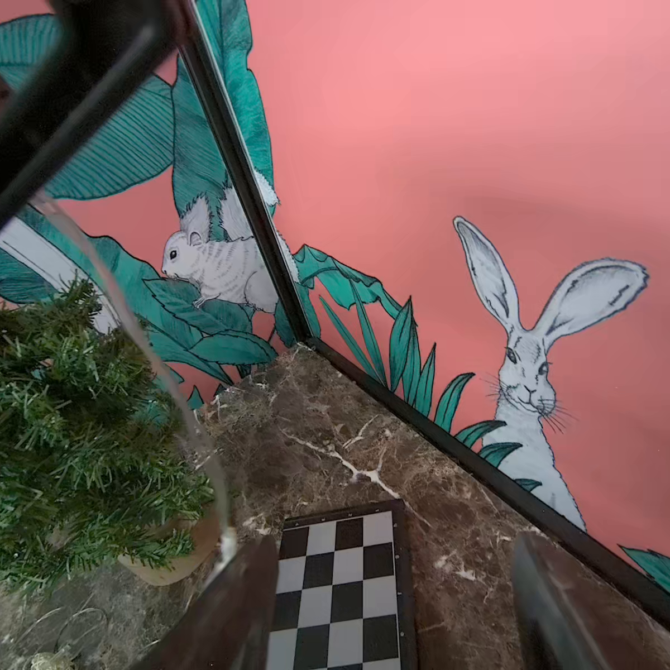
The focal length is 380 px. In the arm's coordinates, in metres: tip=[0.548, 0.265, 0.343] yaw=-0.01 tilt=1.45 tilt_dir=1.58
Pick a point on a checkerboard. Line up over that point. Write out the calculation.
Checkerboard: pixel (343, 601)
Spot straight below the gripper: below the picture
Gap right in the picture ~ -0.088 m
Gap up in the picture ~ 0.124 m
Picture right, in the arm's axes = (cos(yaw), sin(yaw)) = (cos(-0.01), sin(-0.01)) = (1.000, -0.010)
Picture up, in the arm's axes = (-sin(yaw), cos(yaw)) = (0.010, 1.000)
Move = gap right * picture right + gap up * picture up = -0.088 * (1.000, -0.010) + 0.124 * (0.010, 1.000) = (-0.087, 0.125) m
Goal = tip + move = (0.548, 0.265) + (-0.087, 0.125) = (0.461, 0.390) m
Distance to move = sqrt((-0.087)**2 + 0.125**2) = 0.152 m
Lined up to begin with (within 0.02 m)? 0.152 >= 0.02, so no
